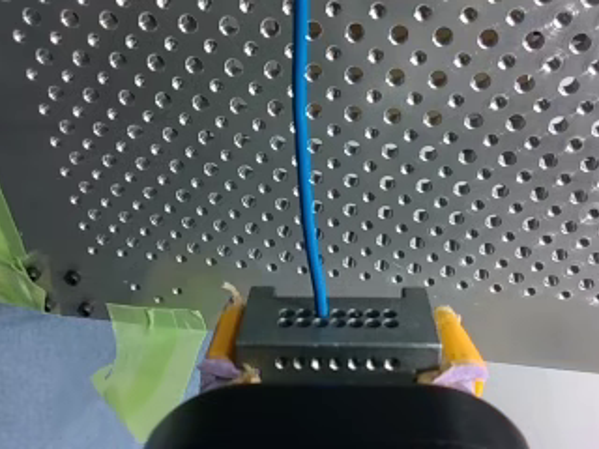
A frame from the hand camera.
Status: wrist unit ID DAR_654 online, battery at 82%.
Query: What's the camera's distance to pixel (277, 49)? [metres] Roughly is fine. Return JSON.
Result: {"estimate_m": 0.28}
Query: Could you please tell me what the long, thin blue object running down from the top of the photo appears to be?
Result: A blue cable or wire.
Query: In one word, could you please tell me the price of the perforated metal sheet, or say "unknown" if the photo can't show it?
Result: Unknown.
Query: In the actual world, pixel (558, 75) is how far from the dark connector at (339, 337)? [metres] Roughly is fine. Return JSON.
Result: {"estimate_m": 0.20}
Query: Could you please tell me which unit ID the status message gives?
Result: The unit ID is DAR_654.
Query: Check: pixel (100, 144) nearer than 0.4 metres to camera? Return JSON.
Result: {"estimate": true}
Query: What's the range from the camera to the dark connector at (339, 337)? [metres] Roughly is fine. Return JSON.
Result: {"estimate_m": 0.11}
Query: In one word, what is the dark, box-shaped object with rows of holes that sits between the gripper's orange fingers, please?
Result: Connector.
